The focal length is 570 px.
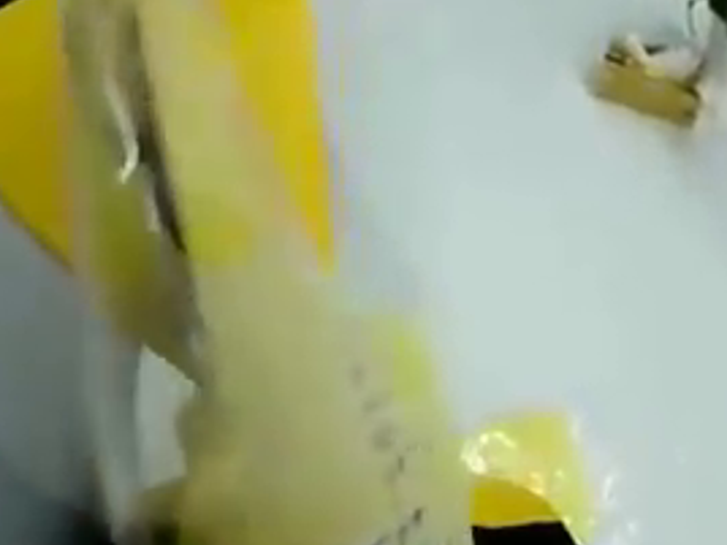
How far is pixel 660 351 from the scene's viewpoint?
41.0 cm

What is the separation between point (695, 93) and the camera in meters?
0.566

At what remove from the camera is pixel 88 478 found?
356 mm

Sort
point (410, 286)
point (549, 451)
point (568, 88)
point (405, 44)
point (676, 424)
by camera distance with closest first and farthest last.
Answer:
point (549, 451) → point (676, 424) → point (410, 286) → point (568, 88) → point (405, 44)

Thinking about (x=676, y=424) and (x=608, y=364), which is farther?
(x=608, y=364)

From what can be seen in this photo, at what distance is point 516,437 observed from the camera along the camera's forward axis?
0.330 m

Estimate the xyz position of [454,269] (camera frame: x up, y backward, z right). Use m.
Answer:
(0.002, -0.470, 0.075)

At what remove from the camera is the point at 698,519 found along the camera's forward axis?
0.319 metres

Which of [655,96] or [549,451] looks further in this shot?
[655,96]

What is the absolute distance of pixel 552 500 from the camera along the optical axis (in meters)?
0.301

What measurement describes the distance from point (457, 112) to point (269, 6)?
58.8 cm

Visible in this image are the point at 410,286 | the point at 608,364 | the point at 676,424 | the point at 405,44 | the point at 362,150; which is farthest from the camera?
the point at 405,44

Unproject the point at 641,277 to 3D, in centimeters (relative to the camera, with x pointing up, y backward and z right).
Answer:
(-0.9, -45.9, 24.3)

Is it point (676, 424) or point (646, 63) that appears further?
point (646, 63)

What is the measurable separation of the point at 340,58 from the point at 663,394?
0.552 meters

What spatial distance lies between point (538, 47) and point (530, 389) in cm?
52.5

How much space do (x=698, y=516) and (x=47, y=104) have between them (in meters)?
0.422

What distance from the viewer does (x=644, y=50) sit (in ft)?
1.915

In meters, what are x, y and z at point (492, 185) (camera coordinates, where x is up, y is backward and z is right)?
(0.082, -0.536, 0.124)

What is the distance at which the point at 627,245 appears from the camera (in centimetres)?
48.4

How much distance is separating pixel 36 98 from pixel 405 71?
2.200ft

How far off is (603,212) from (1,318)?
0.511 meters

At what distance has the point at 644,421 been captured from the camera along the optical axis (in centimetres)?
37.2
